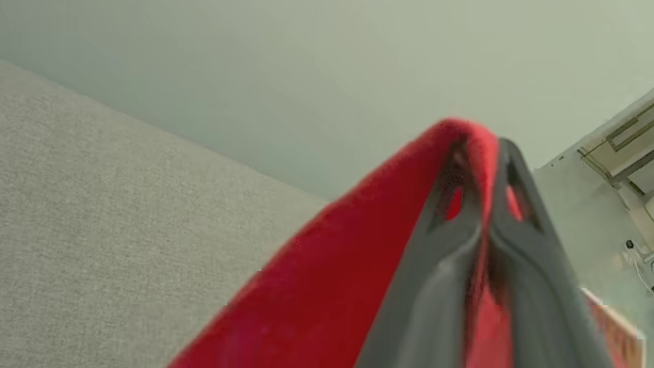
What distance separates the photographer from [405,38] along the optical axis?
0.742m

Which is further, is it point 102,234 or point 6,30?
point 6,30

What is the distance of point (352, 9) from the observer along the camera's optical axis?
69.6cm

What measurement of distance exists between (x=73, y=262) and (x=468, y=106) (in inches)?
25.52

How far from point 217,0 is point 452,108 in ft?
1.282

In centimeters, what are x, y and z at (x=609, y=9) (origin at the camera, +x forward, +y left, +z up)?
(71.0, -42.8, 26.8)

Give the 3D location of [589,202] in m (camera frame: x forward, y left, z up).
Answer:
(3.027, -1.617, -0.135)

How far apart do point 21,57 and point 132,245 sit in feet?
1.523

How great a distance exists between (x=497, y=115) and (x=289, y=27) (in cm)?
39.1

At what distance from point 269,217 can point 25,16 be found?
0.414m

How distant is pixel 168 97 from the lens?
2.660 feet

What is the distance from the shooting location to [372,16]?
70.6cm

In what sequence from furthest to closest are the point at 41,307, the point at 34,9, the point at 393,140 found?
1. the point at 393,140
2. the point at 34,9
3. the point at 41,307

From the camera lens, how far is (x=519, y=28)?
0.734 metres

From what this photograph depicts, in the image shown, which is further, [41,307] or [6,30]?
[6,30]

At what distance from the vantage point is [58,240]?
363mm

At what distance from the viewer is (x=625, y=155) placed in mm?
3393

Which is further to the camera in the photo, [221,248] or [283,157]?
[283,157]

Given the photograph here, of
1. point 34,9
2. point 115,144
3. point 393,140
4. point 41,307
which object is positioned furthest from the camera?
point 393,140

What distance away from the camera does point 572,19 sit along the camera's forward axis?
725 mm

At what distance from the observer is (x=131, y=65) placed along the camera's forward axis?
29.82 inches

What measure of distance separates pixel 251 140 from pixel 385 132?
217 mm

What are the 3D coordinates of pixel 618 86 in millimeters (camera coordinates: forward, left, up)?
(840, -516, 170)
